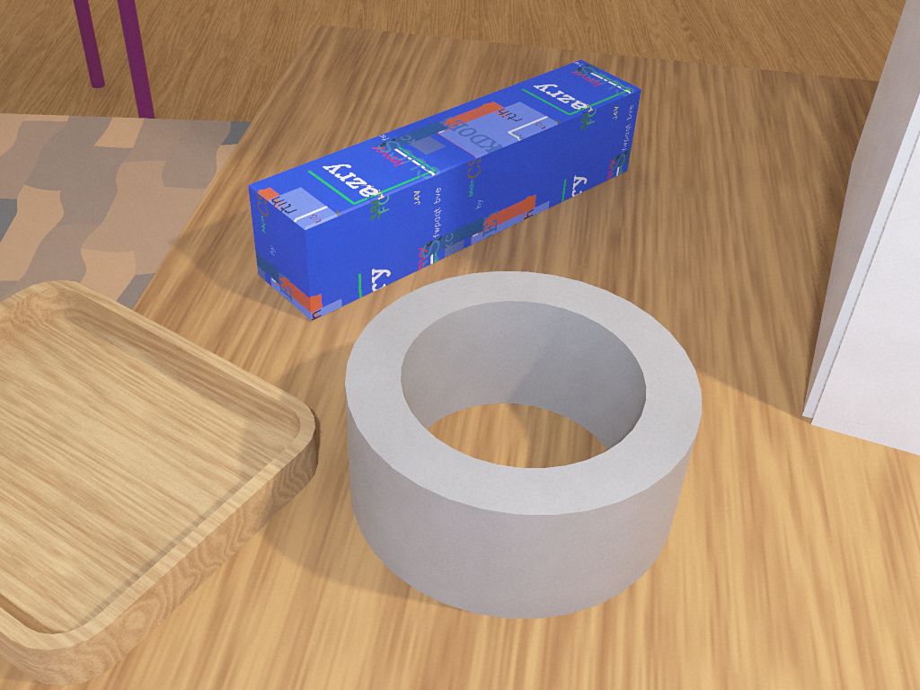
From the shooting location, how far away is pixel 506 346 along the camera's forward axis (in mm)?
356

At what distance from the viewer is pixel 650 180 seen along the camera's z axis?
1.633 ft

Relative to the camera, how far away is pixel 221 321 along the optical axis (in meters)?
0.40

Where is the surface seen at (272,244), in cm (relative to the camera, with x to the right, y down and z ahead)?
(-7.4, -4.0, 40.3)

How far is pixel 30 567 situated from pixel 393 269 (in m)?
0.18

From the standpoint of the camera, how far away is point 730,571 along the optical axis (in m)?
0.32

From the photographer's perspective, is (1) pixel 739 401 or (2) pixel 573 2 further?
(2) pixel 573 2

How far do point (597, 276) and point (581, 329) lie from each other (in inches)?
3.89

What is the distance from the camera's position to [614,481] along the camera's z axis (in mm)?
283

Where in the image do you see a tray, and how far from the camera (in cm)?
(124, 474), 33.6 cm

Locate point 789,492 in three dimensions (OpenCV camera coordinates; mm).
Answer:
(112, 50, 346)

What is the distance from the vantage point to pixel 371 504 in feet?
1.00

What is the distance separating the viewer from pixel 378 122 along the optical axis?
53.1 centimetres

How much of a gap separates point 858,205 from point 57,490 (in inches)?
12.29

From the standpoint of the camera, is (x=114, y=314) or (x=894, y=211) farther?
(x=114, y=314)

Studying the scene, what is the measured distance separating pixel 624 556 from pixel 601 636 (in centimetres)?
2.5

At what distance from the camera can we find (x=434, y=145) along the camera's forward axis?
1.394 feet

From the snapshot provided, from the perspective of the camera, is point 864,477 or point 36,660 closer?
point 36,660
